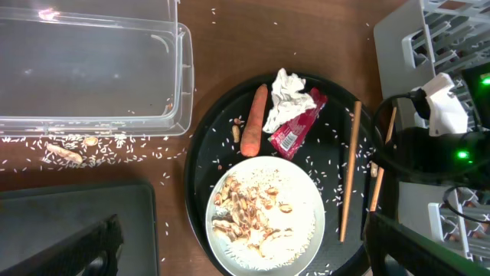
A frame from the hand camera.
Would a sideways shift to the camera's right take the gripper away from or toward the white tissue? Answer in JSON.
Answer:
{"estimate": "toward"}
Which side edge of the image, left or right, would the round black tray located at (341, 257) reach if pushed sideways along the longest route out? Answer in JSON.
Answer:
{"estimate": "left"}
